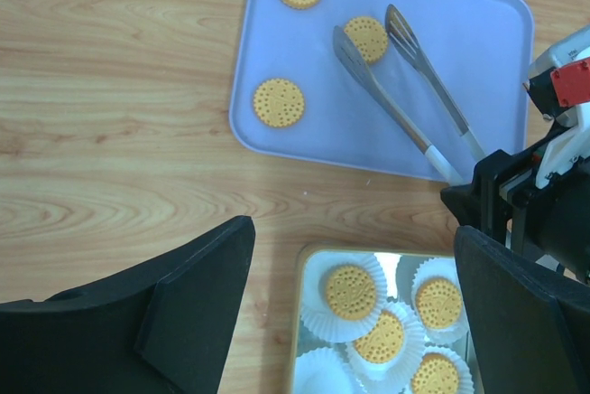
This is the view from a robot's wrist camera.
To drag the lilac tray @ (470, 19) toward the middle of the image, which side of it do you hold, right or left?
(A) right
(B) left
(B)
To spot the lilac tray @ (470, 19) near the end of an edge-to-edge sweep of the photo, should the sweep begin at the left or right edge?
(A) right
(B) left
(B)
